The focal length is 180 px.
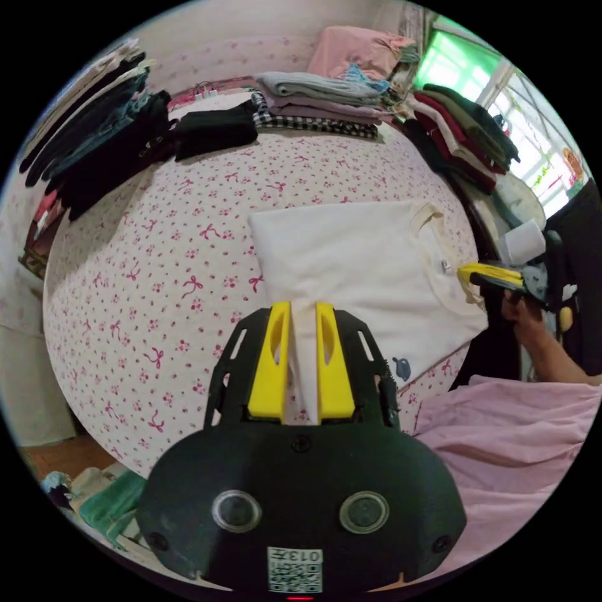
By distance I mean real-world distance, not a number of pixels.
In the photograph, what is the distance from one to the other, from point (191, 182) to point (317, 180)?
0.25 meters

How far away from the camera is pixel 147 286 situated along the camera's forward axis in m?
0.21

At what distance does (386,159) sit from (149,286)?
60.1 cm

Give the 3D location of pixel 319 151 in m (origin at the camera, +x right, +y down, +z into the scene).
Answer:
(0.041, -0.348, 0.330)

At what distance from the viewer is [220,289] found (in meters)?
0.22

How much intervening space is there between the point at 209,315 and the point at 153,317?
9.3cm

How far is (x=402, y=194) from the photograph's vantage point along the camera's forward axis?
32.3 centimetres

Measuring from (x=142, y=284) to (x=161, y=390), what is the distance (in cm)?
15.9

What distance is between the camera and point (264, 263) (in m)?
0.21

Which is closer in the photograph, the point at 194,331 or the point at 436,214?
the point at 194,331

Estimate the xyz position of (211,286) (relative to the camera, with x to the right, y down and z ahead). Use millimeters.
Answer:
(-120, -21, 224)

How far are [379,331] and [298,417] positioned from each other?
0.487ft

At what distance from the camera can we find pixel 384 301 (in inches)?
8.61

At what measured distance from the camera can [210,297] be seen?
21.9cm

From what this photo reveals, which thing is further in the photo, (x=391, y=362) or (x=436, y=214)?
(x=436, y=214)

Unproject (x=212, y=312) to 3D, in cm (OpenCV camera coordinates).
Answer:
(-11.5, 1.5, 21.5)

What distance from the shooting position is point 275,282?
0.684 ft

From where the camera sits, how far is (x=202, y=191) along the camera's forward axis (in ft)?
0.88

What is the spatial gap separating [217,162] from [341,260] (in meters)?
0.35

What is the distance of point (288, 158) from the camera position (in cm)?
31.1
